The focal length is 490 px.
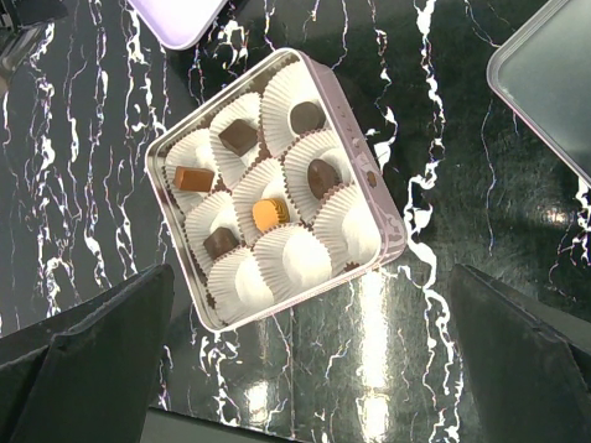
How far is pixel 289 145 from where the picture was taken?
40.3 cm

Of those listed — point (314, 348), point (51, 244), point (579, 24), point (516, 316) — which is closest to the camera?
point (516, 316)

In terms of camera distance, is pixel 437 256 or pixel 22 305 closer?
pixel 437 256

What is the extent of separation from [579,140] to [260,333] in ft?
1.014

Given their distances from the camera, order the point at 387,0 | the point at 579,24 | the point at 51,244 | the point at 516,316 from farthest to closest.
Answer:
the point at 51,244 → the point at 387,0 → the point at 579,24 → the point at 516,316

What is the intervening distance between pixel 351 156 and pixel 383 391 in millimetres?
195

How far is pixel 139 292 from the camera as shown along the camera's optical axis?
0.124 m

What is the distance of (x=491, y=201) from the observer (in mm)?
350

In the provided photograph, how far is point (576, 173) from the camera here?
1.051ft

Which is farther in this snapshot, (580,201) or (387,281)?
(387,281)

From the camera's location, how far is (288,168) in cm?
39.8

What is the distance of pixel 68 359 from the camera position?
0.292 feet

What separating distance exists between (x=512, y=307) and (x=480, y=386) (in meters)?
0.030

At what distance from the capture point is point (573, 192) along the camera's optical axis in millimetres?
323

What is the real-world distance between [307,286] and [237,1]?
0.278m

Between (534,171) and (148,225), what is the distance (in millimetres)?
382

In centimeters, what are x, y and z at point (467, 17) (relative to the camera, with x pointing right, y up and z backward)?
(12.9, 15.3, -35.5)

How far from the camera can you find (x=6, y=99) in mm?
656

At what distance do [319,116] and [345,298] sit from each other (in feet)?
0.506

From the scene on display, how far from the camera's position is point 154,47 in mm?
518

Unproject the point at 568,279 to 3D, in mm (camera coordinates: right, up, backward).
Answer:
(188, -40, -326)

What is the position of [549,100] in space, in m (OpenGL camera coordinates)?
(0.176, 0.084, -0.327)
